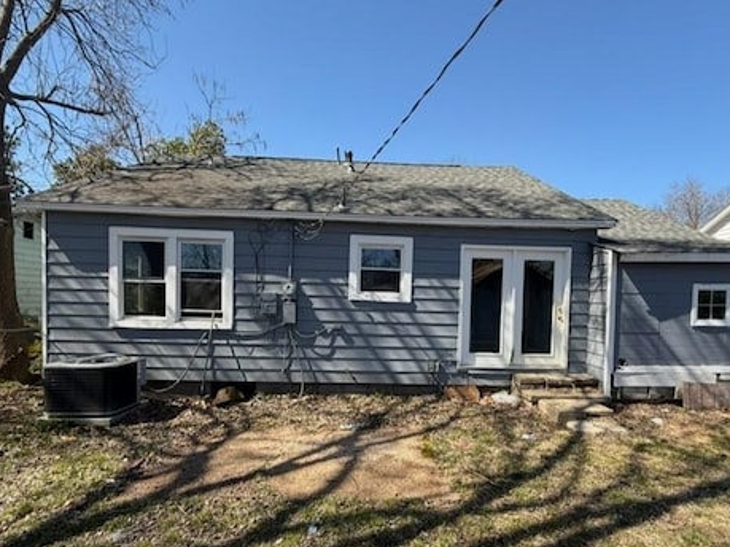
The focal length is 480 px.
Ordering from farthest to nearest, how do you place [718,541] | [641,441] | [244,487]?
[641,441], [244,487], [718,541]

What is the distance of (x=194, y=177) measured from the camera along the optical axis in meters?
8.34

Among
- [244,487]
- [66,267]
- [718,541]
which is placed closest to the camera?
[718,541]

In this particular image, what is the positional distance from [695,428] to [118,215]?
8.14m

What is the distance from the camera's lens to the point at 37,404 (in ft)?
21.3

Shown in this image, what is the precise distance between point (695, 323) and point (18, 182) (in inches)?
419

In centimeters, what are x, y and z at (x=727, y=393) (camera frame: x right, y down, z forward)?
(528, 175, 661)

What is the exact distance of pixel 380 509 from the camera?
3.56m

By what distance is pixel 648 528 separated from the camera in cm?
322

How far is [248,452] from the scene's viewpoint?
4.87 m

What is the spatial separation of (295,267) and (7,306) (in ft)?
15.3

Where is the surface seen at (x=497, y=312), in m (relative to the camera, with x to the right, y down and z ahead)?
(2.06, 0.62, 7.34)

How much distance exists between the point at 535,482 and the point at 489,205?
14.9 ft

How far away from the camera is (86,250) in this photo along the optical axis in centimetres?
698

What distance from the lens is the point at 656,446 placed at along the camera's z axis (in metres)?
5.05

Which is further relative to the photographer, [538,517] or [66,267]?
[66,267]

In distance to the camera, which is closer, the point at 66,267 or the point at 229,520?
the point at 229,520

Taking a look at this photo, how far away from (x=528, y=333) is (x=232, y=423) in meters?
4.52

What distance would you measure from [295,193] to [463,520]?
5672 millimetres

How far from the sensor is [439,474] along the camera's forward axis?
427cm

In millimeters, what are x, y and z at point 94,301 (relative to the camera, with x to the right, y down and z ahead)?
(-3785, 417, 6977)

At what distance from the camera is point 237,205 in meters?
6.96

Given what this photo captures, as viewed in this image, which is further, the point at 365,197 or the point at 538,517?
the point at 365,197
